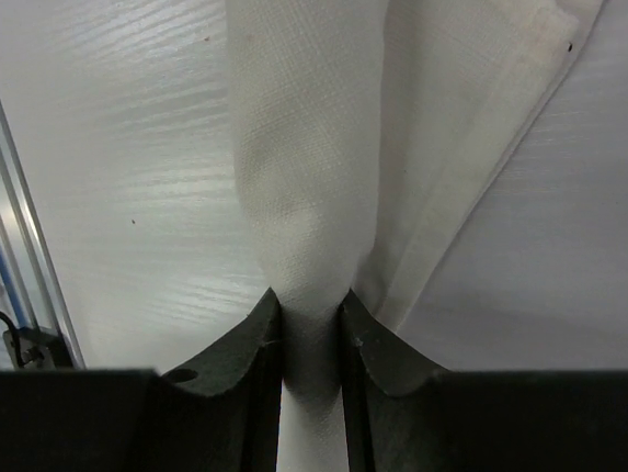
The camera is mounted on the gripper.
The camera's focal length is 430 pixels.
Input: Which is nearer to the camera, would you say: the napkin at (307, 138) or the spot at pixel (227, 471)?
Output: The spot at pixel (227, 471).
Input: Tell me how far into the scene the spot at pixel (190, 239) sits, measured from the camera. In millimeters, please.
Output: 188 millimeters.
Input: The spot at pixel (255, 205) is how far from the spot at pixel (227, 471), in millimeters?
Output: 80 millimeters.
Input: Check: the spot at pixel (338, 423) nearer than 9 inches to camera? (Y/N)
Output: Y.
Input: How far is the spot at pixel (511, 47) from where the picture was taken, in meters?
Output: 0.103 meters.
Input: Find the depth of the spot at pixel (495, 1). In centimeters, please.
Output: 10.2 centimeters.
